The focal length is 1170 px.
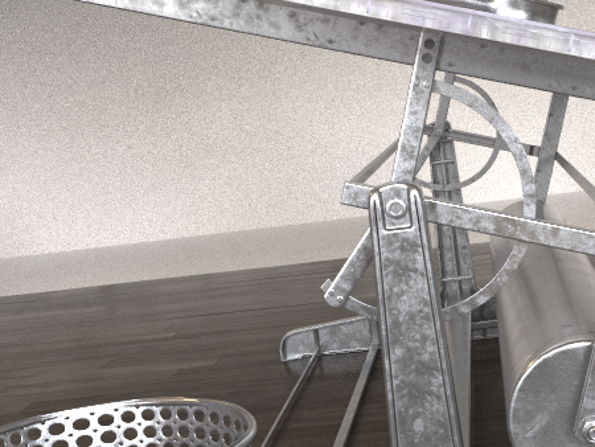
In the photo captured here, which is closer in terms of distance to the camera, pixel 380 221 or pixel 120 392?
pixel 380 221

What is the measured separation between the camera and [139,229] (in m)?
6.61

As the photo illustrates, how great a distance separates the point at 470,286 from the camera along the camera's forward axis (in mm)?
3062

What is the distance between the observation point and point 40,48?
6.56m

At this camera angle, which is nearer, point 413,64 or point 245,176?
point 413,64

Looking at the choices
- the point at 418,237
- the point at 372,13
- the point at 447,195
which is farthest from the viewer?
the point at 447,195

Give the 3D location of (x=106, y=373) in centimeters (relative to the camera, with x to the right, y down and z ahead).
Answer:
(-53, 42, 328)

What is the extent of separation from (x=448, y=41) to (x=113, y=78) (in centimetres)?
535

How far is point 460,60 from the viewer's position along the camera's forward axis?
134 cm

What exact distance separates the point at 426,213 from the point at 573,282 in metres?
0.54

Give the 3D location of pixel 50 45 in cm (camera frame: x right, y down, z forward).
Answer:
(-137, -99, 655)

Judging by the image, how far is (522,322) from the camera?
163 centimetres

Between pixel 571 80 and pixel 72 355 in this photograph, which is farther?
pixel 72 355

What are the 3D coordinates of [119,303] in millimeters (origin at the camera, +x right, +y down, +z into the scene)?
(-681, 307, 4497)

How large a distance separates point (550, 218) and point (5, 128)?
4676 millimetres

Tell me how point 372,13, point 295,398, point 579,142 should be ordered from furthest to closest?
1. point 579,142
2. point 295,398
3. point 372,13

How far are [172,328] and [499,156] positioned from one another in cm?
295

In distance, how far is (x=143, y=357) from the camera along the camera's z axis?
3418 mm

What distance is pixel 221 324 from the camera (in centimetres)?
377

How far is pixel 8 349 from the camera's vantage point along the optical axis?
12.6 feet

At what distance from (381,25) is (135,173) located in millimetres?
5319

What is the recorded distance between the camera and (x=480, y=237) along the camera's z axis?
499cm

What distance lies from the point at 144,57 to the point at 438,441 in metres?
5.37
